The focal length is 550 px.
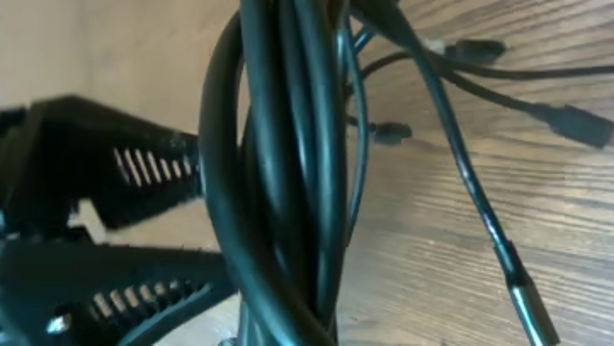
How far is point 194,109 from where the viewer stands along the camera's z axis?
26.51 inches

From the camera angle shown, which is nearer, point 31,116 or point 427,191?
point 31,116

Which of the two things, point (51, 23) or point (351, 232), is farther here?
point (51, 23)

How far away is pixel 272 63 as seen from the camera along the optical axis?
3.13 inches

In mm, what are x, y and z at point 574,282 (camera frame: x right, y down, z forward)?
(163, 66, 342)

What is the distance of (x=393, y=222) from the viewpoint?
17.65 inches

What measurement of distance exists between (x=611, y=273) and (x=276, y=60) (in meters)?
0.31

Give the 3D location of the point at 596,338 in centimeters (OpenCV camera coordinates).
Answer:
(17.3, 9.9, 33.6)

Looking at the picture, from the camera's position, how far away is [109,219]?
0.24 meters

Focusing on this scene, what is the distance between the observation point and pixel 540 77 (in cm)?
34.0

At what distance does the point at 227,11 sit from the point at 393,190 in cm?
28.6

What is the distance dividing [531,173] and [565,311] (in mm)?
88

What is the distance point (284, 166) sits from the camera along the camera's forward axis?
0.249 ft

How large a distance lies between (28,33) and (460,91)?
77.3cm

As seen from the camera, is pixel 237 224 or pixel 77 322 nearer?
pixel 237 224

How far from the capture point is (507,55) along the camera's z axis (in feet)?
1.16

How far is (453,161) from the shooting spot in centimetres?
39.7

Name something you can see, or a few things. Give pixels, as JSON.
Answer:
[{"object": "cables", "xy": [293, 121]}]
